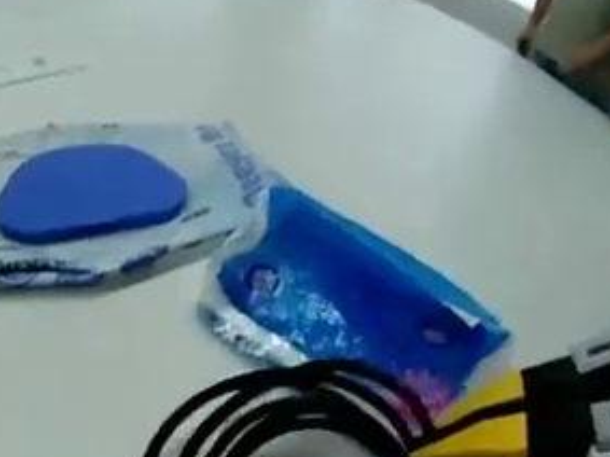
Length of the straight line joining the white round table seen at [283, 78] and the blue lid seen at [91, 195]? No need to be exact. Say it as you would aloud.
two hundred eighty-eight millimetres

distance camera the white round table seen at [283, 78]
No need to be exact. Say it as you would aloud.
four hundred sixty-eight millimetres

Can you see whether the blue lid seen at [91, 195] or the spot at [171, 130] is farther from the camera?
the spot at [171, 130]

Estimate how far the spot at [115, 358] lies from the blue tissue packet seen at [348, 294] in the physical scene. No need to be exact. Say it as you would aloud.
one hundred ten millimetres

